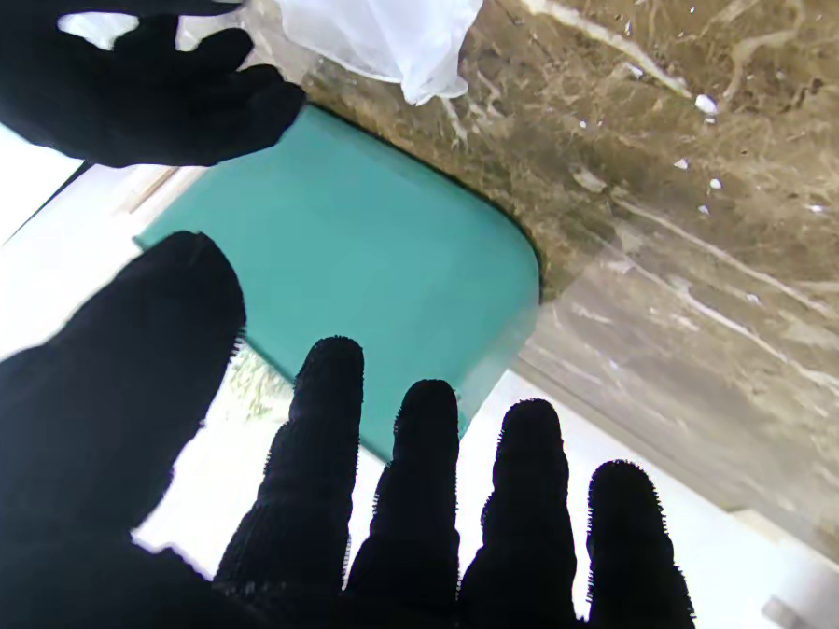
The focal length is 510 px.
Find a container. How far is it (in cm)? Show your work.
Pixel: (360, 271)
Endpoints: (271, 368), (438, 172)
Apparent size = √((438 − 271)² + (368 − 172)²) = 257 px
Physical size ≈ 14.5 cm
Depth = focal length × physical size / apparent size = 510 × 14.5 / 257 = 28.8 cm
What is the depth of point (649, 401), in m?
0.38
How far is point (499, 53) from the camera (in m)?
0.19
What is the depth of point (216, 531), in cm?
66.7
